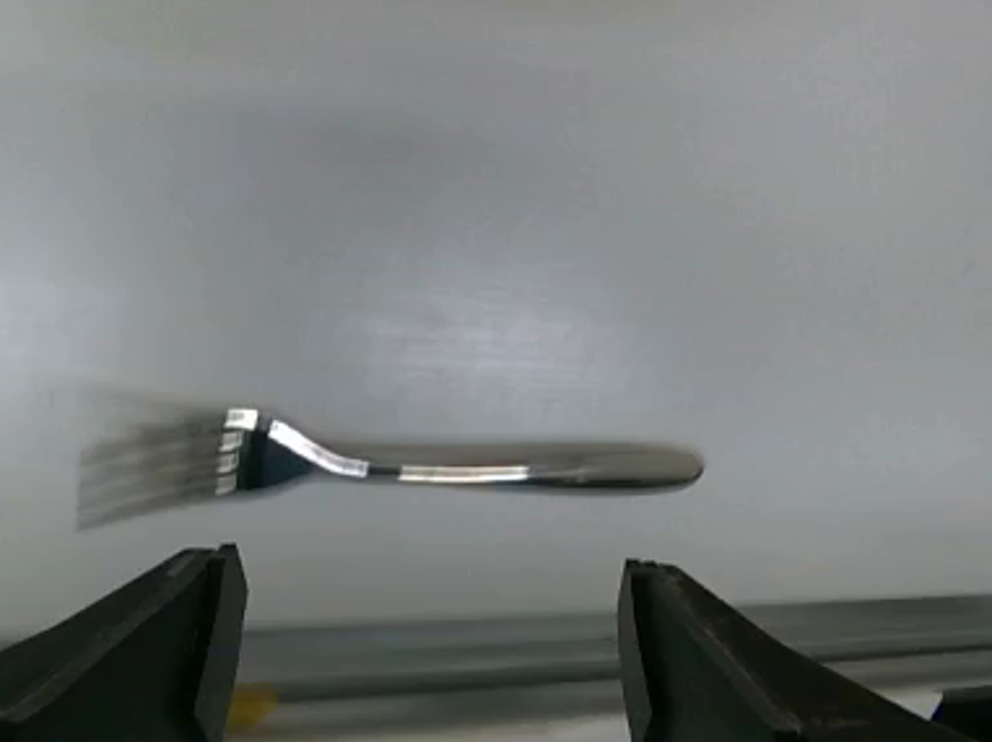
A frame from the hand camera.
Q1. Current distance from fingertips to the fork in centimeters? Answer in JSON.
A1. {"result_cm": 14.6}

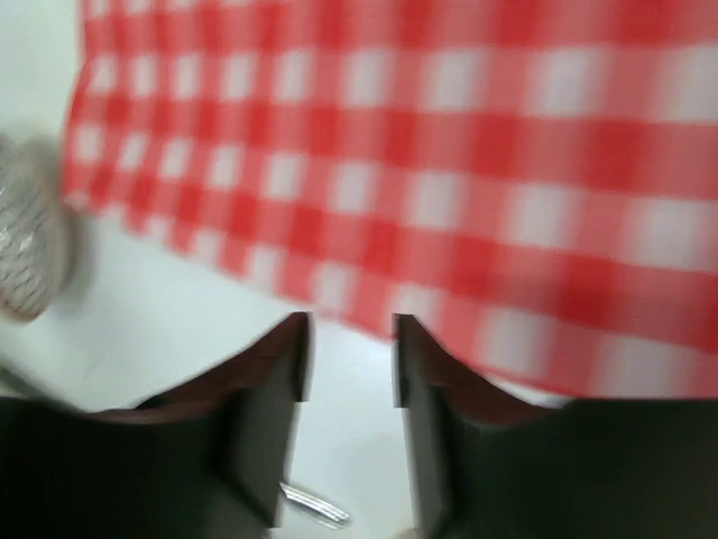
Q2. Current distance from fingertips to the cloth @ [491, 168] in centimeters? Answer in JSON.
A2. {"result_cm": 13.0}

